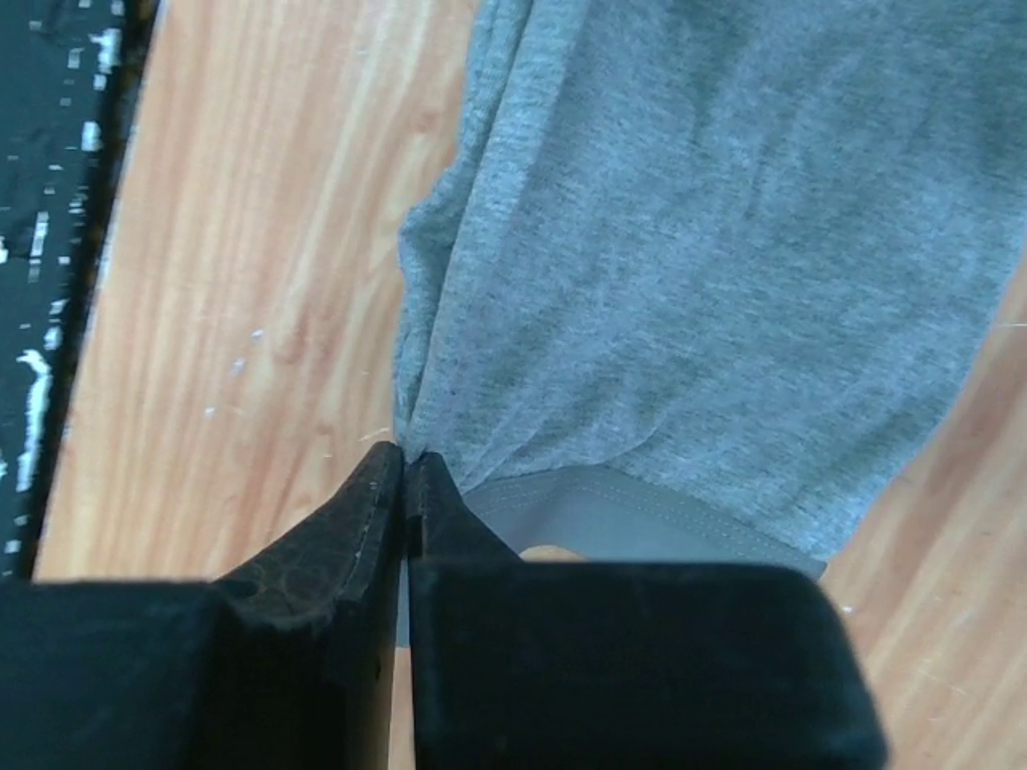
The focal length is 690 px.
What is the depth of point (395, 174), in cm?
18.9
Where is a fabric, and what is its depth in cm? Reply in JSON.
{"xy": [713, 236], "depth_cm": 18.8}
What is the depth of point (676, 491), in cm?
21.1
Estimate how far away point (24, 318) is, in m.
0.197
